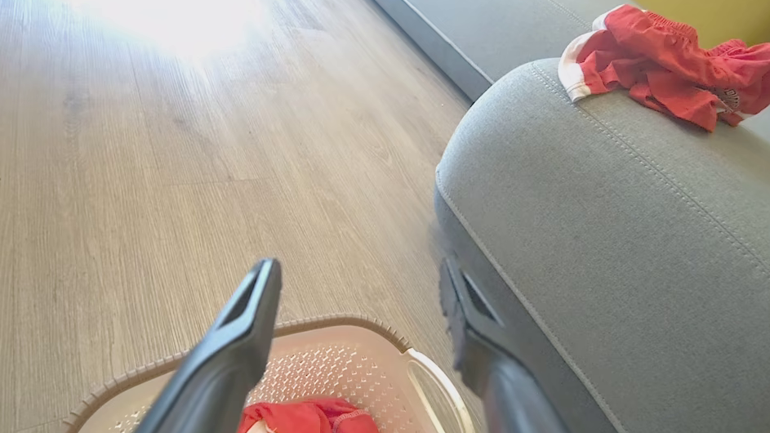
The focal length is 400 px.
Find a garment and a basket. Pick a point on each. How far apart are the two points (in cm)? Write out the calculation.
Garment: pixel (639, 54), depth ~ 44.5 cm
Basket: pixel (341, 356), depth ~ 41.3 cm
Offset across the image ~ 47.2 cm
Depth offset = 44.5 - 41.3 = 3.2 cm
Total distance = sqrt(offset across the image**2 + depth offset**2) = sqrt(47.2**2 + 3.2**2) = 47.3 cm
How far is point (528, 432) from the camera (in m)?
0.06
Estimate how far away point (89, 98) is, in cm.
69.6
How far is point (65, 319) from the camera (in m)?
0.45
